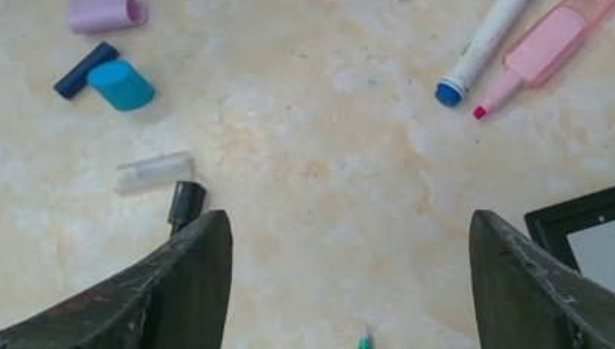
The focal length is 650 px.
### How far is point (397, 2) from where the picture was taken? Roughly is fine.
About 0.38 m

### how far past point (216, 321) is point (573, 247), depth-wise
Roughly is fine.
About 0.15 m

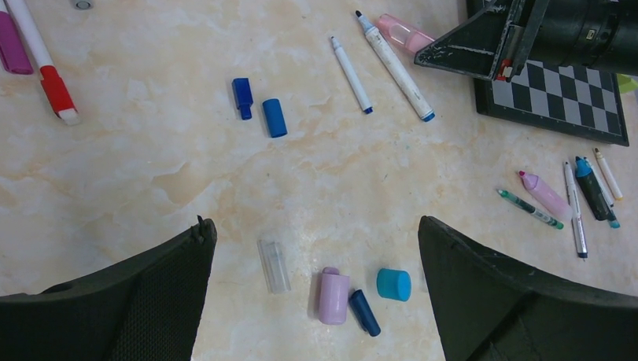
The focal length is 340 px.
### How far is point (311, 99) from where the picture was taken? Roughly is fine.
About 0.32 m

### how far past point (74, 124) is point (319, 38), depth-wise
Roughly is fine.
About 0.10 m

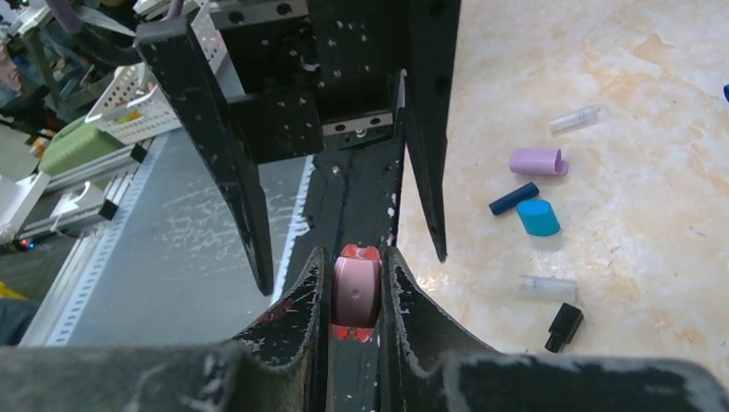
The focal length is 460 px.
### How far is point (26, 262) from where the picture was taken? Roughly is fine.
About 0.83 m

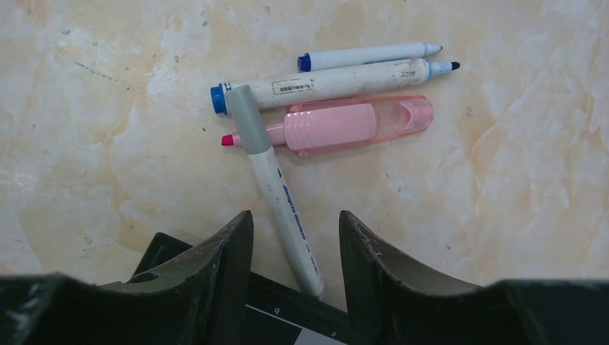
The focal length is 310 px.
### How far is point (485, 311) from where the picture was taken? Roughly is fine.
About 0.04 m

